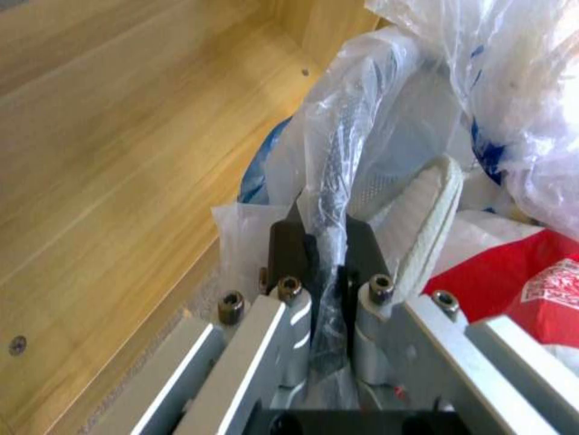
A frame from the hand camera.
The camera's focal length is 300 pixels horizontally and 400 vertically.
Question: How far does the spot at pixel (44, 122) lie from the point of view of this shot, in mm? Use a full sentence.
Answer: The spot at pixel (44, 122) is at a depth of 370 mm.

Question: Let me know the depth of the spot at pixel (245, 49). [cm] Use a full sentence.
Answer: The distance between the lens and the spot at pixel (245, 49) is 51.5 cm.

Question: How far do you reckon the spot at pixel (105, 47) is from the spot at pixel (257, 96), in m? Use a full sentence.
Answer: The distance of the spot at pixel (105, 47) from the spot at pixel (257, 96) is about 0.233 m.

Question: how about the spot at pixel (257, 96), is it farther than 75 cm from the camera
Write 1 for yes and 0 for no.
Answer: 0

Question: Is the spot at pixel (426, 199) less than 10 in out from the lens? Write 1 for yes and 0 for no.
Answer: 1

